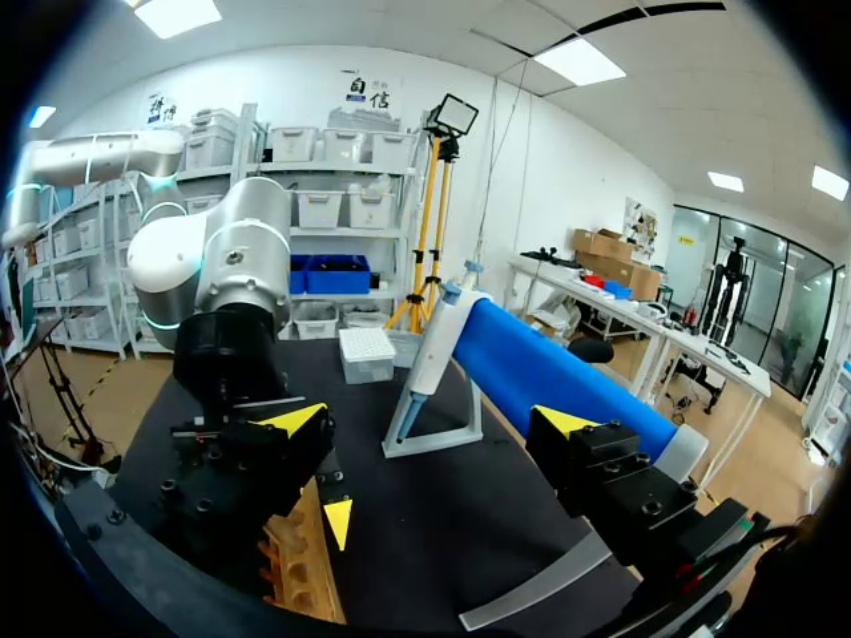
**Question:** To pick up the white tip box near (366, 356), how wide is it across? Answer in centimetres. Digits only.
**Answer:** 11.1

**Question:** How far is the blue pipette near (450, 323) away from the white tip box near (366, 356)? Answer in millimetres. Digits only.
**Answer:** 320

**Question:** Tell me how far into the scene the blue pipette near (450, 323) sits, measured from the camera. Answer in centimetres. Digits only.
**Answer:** 26.7

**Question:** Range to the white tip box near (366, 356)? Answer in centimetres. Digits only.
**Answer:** 54.1

